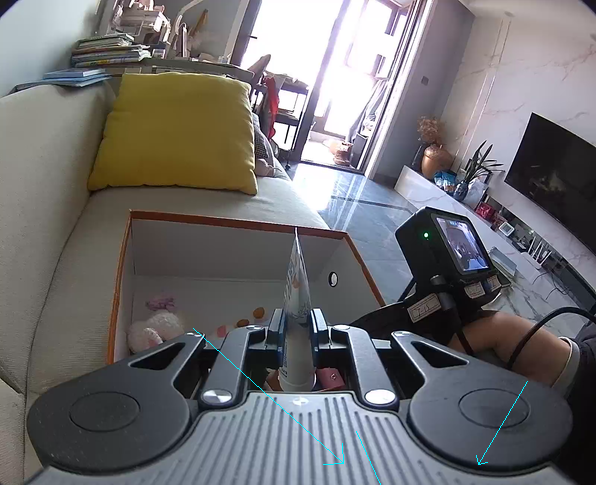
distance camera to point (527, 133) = 147 cm
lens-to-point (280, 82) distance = 146 cm
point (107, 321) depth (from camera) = 29 cm
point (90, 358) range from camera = 24 cm
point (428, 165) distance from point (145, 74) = 240 cm
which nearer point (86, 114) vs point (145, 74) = point (86, 114)
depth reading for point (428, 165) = 233 cm
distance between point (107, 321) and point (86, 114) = 54 cm
